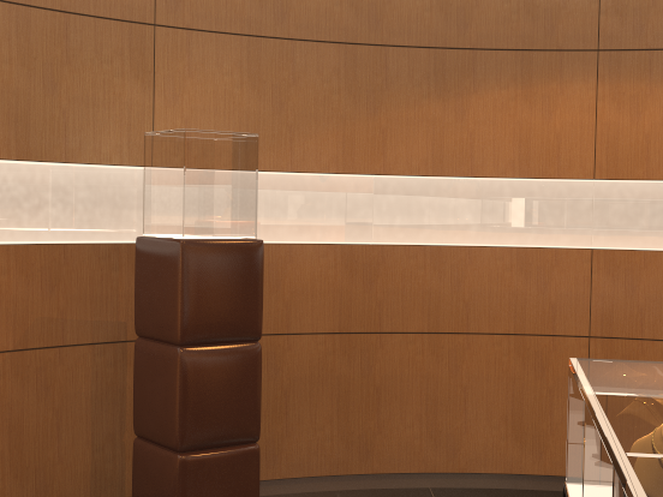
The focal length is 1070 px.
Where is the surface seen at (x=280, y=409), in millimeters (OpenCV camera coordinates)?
(-290, 918, 6053)

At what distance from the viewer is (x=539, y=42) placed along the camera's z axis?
6196 millimetres

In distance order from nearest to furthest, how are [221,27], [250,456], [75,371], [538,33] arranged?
[250,456]
[75,371]
[221,27]
[538,33]

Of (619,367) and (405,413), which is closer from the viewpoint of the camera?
(619,367)

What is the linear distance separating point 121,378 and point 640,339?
2.95 meters

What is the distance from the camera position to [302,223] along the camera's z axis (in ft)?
19.9

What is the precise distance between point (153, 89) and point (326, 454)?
229 centimetres

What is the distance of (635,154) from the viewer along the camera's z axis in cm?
613

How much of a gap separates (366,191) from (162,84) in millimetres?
1327

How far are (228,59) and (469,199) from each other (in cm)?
161

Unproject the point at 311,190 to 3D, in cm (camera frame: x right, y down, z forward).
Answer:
(-11, -33, 607)

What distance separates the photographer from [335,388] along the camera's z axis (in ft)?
20.2

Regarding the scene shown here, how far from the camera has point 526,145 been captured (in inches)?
245

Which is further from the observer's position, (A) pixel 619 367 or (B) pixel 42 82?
(B) pixel 42 82

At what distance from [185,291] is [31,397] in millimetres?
1061

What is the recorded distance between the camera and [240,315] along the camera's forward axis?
16.4 ft

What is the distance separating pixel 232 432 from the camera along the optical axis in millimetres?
4991

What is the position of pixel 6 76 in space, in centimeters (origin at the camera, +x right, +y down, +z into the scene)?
(-154, -82, 506)

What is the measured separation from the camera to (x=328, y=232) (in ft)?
20.0

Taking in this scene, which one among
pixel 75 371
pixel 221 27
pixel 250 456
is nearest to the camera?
pixel 250 456

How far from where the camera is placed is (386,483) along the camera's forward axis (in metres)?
6.31

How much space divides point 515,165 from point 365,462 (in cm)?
195

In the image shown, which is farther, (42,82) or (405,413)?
(405,413)
